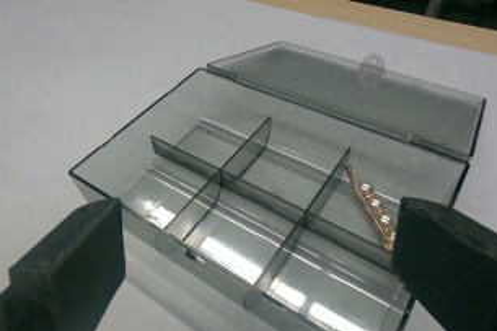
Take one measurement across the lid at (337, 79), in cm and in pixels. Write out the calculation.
Real span ≈ 20.0 cm
Edge pixels: (256, 50), (476, 129)
Apparent span = √((476 - 256)² + (129 - 50)²) = 234 px
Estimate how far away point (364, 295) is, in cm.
18.6
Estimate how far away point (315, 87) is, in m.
0.31
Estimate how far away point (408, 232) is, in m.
0.09
